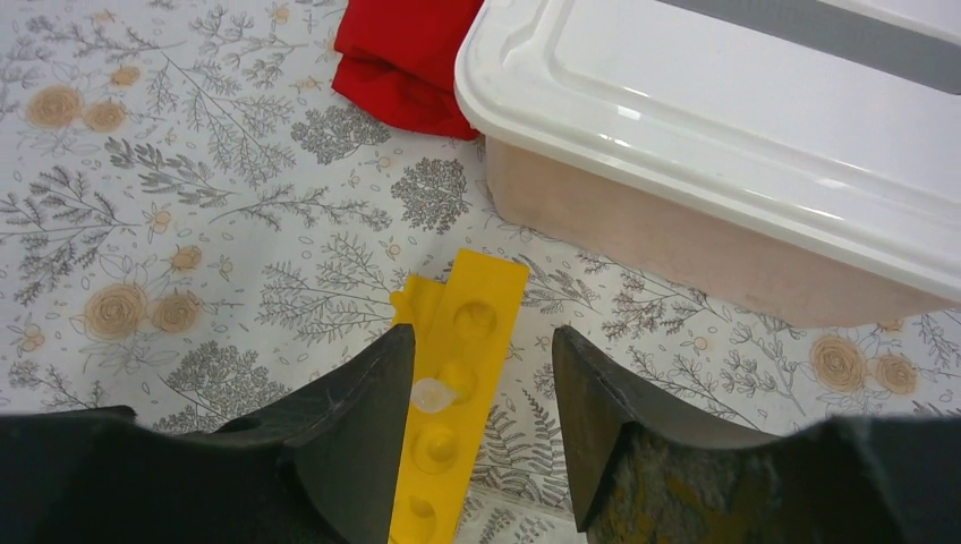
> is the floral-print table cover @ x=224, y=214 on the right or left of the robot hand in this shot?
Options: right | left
left
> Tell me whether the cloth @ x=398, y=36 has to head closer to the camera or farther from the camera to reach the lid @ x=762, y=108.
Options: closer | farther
closer
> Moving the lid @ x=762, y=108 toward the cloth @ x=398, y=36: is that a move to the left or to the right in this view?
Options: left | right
left
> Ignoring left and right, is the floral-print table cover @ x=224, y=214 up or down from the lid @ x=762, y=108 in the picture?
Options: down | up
down
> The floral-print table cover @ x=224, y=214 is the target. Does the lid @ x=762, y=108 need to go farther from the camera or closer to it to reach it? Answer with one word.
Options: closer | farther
farther
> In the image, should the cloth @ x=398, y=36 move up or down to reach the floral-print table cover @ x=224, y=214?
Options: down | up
down
